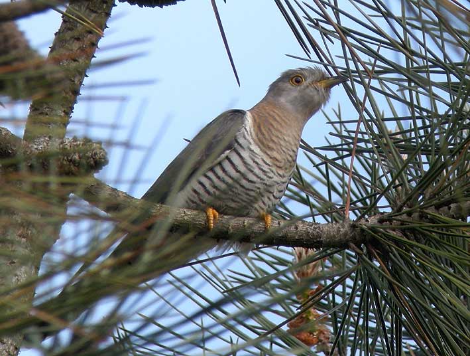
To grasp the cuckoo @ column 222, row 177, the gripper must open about 0.08 m.
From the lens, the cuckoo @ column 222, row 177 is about 0.72 m away.
